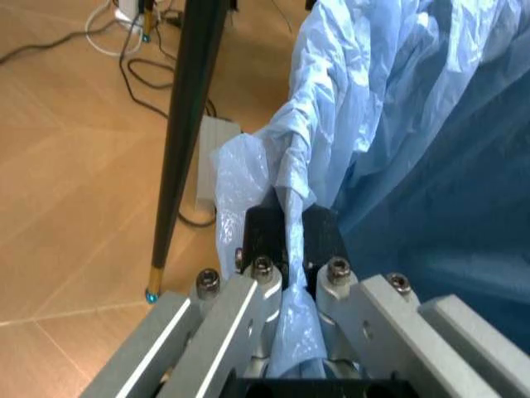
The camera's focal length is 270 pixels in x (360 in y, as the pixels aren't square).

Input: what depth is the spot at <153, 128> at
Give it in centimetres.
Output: 81.1 cm.
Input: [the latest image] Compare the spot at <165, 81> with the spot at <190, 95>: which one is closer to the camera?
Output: The spot at <190, 95>.
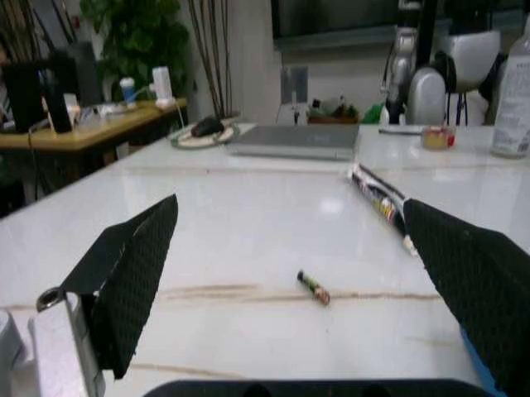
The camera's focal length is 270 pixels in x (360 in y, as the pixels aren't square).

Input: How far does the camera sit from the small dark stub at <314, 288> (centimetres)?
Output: 28.6 cm.
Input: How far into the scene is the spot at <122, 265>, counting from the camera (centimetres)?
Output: 7.9 cm.
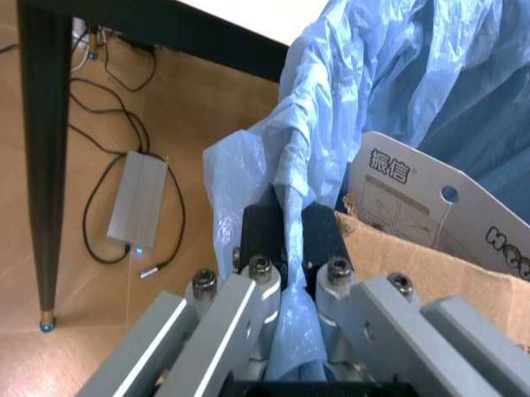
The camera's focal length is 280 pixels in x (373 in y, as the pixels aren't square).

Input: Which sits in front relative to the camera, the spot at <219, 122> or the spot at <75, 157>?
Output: The spot at <75, 157>.
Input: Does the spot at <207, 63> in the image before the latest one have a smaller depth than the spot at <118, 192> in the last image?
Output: No.
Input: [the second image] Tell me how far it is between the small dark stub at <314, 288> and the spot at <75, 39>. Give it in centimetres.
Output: 381.7 cm.
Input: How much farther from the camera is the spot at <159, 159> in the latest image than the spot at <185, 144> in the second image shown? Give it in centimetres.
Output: 22.3 cm.
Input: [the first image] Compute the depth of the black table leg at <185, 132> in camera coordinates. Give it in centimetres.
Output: 35.9 cm.
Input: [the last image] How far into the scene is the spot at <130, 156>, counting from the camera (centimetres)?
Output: 91.8 cm.
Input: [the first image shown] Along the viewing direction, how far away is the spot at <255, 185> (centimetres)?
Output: 13.3 cm.
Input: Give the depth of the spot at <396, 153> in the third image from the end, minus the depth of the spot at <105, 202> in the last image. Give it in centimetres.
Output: -69.5 cm.
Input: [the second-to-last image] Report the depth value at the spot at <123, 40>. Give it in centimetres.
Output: 234.0 cm.
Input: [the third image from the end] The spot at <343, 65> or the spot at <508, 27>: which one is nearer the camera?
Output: The spot at <343, 65>.
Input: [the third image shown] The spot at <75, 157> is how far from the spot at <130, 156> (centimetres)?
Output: 16.6 cm.
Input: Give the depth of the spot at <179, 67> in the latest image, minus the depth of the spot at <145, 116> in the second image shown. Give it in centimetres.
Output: -20.0 cm.
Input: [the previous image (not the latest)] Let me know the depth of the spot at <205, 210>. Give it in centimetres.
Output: 46.4 cm.
